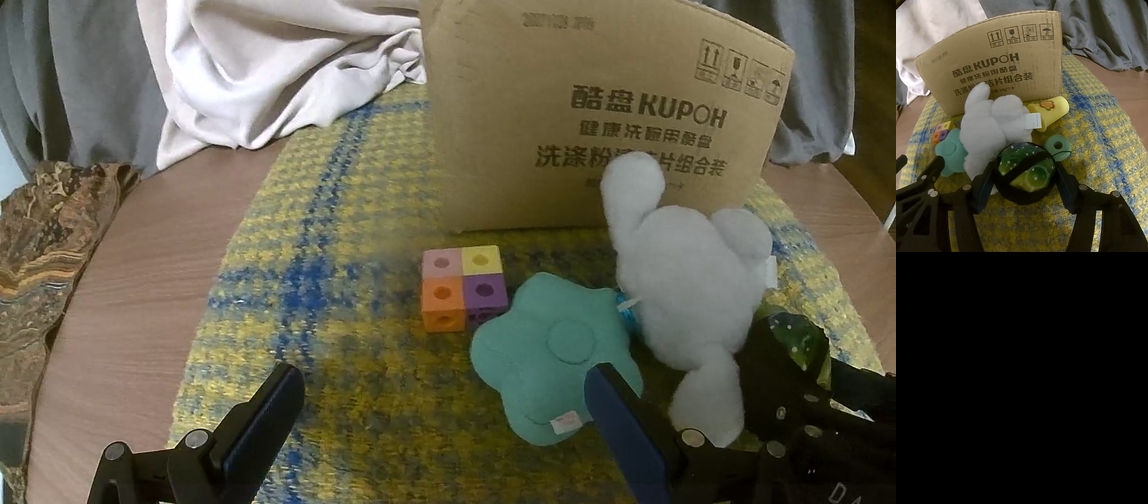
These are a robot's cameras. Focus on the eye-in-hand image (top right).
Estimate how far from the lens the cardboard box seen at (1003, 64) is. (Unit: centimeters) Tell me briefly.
The depth of the cardboard box seen at (1003, 64) is 14.9 cm.
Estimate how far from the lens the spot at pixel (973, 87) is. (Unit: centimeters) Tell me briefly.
The depth of the spot at pixel (973, 87) is 17.6 cm.
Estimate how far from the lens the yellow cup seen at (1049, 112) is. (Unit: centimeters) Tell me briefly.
The depth of the yellow cup seen at (1049, 112) is 15.1 cm.
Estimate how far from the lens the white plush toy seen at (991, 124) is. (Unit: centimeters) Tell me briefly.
The depth of the white plush toy seen at (991, 124) is 12.4 cm.
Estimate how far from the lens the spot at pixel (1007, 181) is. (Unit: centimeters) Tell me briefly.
The depth of the spot at pixel (1007, 181) is 8.4 cm.
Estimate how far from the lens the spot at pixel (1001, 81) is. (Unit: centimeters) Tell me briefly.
The depth of the spot at pixel (1001, 81) is 17.2 cm.
